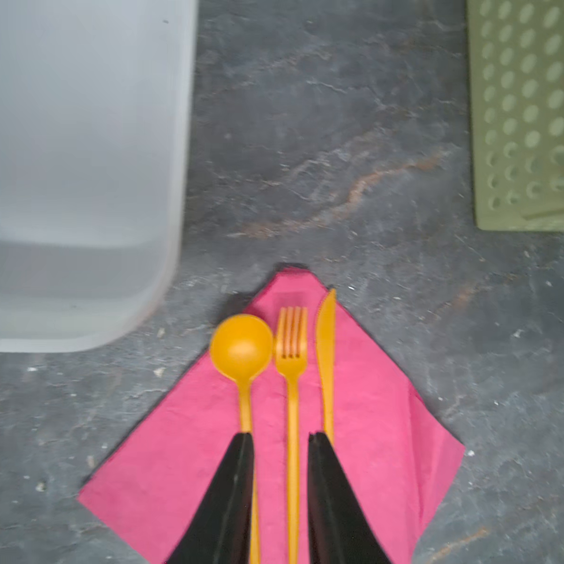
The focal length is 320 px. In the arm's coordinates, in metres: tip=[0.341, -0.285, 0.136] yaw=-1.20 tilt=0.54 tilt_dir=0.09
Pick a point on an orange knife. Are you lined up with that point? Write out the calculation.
Orange knife: at (326, 310)
Spot straight below the gripper: (245, 366)
Gap right in the picture ≈ 0.058 m
Gap up in the picture ≈ 0.032 m
Picture right, in the arm's axes = (cos(yaw), sin(yaw)) = (cos(-1.20), sin(-1.20)) = (0.362, -0.932)
Picture up, in the arm's axes = (-sin(yaw), cos(yaw)) = (0.932, 0.362)
Move = gap right * picture right + gap up * picture up = 0.058 * (0.362, -0.932) + 0.032 * (0.932, 0.362) = (0.051, -0.042) m
Goal = tip + move = (0.341, -0.285) + (0.051, -0.042) = (0.392, -0.327) m
Length of the move = sqrt(0.051^2 + (-0.042)^2) = 0.066 m
Lined up (within 0.02 m)? 0.066 >= 0.02, so no
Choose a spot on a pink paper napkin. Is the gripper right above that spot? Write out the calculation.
Pink paper napkin: at (399, 453)
Spot straight below the gripper: (245, 366)
Gap right in the picture ≈ 0.110 m
Gap up in the picture ≈ -0.064 m
Picture right, in the arm's axes = (cos(yaw), sin(yaw)) = (cos(-1.20), sin(-1.20)) = (0.362, -0.932)
Picture up, in the arm's axes = (-sin(yaw), cos(yaw)) = (0.932, 0.362)
Move = gap right * picture right + gap up * picture up = 0.110 * (0.362, -0.932) + (-0.064) * (0.932, 0.362) = (-0.020, -0.126) m
Goal = tip + move = (0.341, -0.285) + (-0.020, -0.126) = (0.321, -0.411) m
Length of the move = sqrt((-0.020)^2 + (-0.126)^2) = 0.128 m
Lined up (within 0.02 m)? 0.128 >= 0.02, so no
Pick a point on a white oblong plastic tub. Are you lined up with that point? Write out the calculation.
White oblong plastic tub: at (7, 116)
Spot straight below the gripper: (245, 366)
Gap right in the picture ≈ -0.150 m
Gap up in the picture ≈ 0.149 m
Picture right, in the arm's axes = (cos(yaw), sin(yaw)) = (cos(-1.20), sin(-1.20)) = (0.362, -0.932)
Picture up, in the arm's axes = (-sin(yaw), cos(yaw)) = (0.932, 0.362)
Move = gap right * picture right + gap up * picture up = -0.150 * (0.362, -0.932) + 0.149 * (0.932, 0.362) = (0.085, 0.194) m
Goal = tip + move = (0.341, -0.285) + (0.085, 0.194) = (0.426, -0.091) m
Length of the move = sqrt(0.085^2 + 0.194^2) = 0.212 m
Lined up (within 0.02 m)? 0.212 >= 0.02, so no
